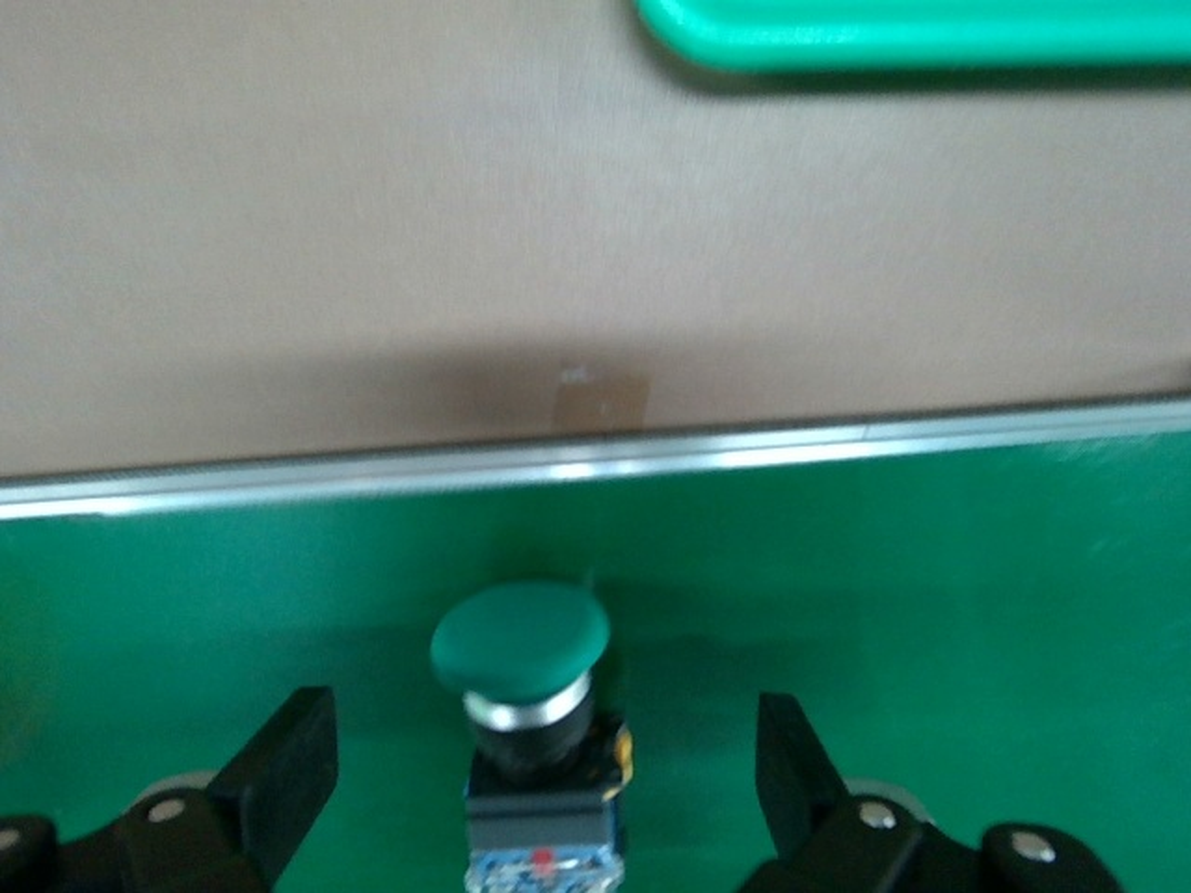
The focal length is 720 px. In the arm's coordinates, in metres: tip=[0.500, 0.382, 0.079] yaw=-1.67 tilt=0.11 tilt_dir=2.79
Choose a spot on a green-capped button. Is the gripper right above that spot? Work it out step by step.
Green-capped button: pixel (521, 657)
Going straight down, the gripper lands at: (553, 711)
Offset right in the image ≈ -0.006 m
Offset up in the image ≈ 0.012 m
Image right, in the arm's axes = (cos(yaw), sin(yaw)) = (cos(-1.67), sin(-1.67)) = (-0.099, -0.995)
Image up, in the arm's axes = (-sin(yaw), cos(yaw)) = (0.995, -0.099)
Move = offset right × image right + offset up × image up = -0.006 × (-0.099, -0.995) + 0.012 × (0.995, -0.099) = (0.013, 0.005) m
Goal = tip + move = (0.500, 0.382) + (0.013, 0.005) = (0.513, 0.387) m
Length of the move = √(0.013² + 0.005²) = 0.014 m
Lined up (within 0.02 m)? 0.014 < 0.02, so yes
